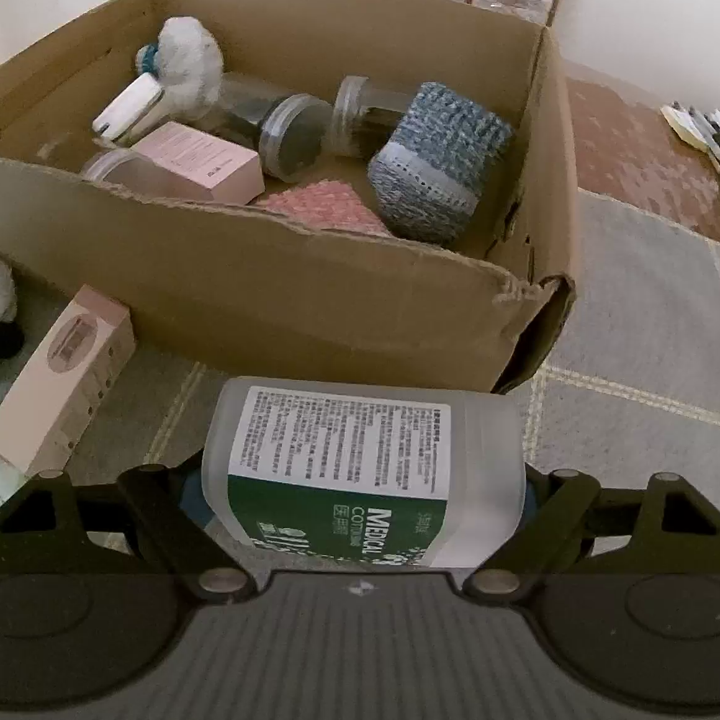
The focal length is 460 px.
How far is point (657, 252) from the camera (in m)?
0.258
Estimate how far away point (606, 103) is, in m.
0.393
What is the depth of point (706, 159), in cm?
36.1
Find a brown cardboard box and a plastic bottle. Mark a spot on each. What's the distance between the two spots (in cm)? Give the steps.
Brown cardboard box: pixel (243, 290), depth ≈ 12.6 cm
Plastic bottle: pixel (343, 472), depth ≈ 10.0 cm
Gap across the image ≈ 5.2 cm
Depth gap = 12.6 - 10.0 = 2.6 cm
Total distance = √(gap across the image² + depth gap²) = √(5.2² + 2.6²) = 5.8 cm
